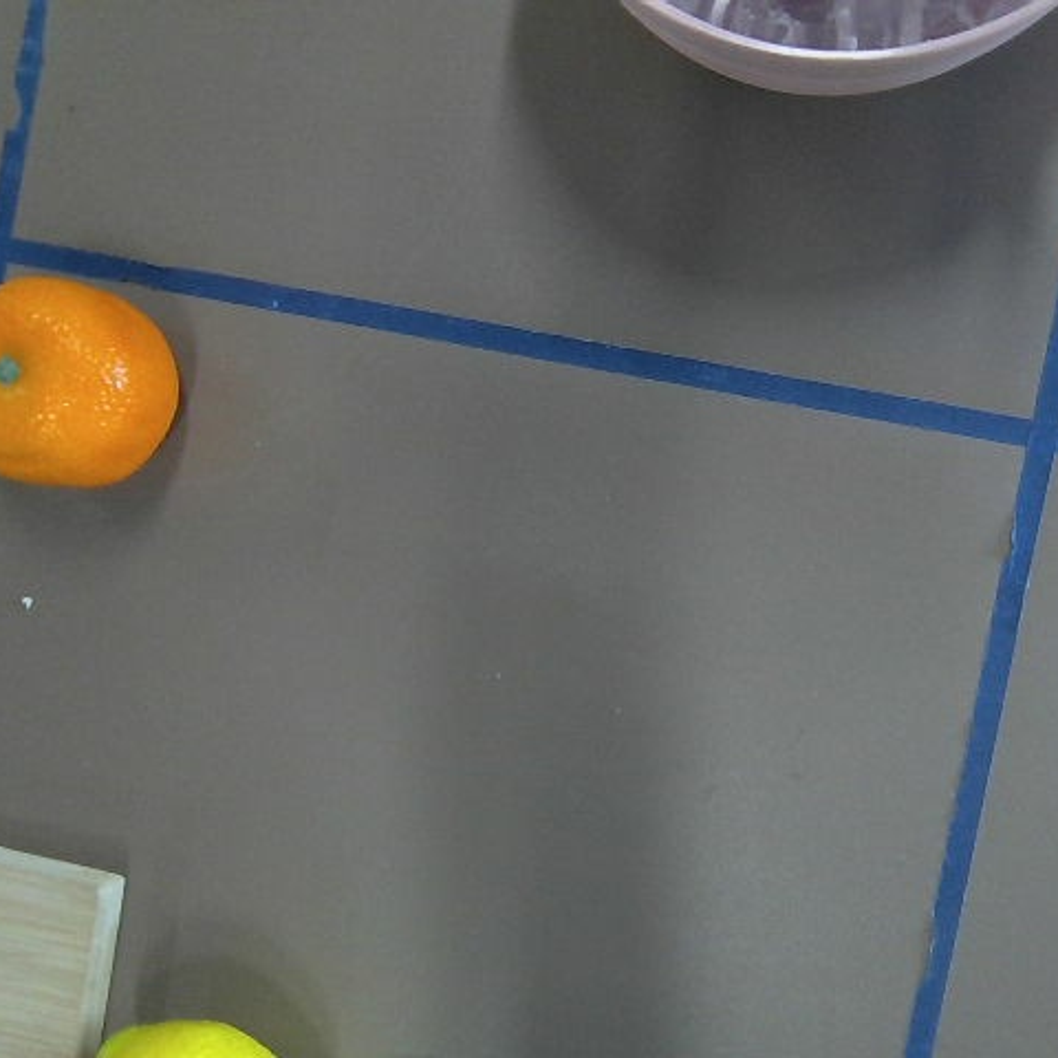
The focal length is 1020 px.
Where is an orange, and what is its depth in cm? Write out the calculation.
Location: (58, 382)
Endpoints: (68, 278), (68, 486)
Span in the image = 486 - 278 = 208 px
Real span ≈ 7.2 cm
Distance from the camera = focal length * real span / span in the image = 1020 * 7.2 / 208 = 35.3 cm
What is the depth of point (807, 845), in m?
0.375
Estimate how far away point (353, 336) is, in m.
0.382
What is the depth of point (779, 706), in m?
0.375
